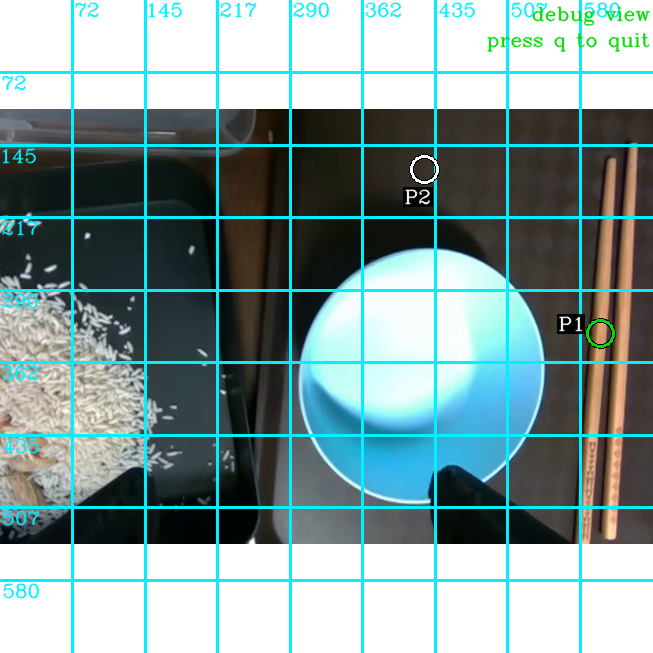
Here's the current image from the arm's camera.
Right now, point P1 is 10.4 inches from the gripper tips.
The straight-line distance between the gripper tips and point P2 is 8.4 inches.
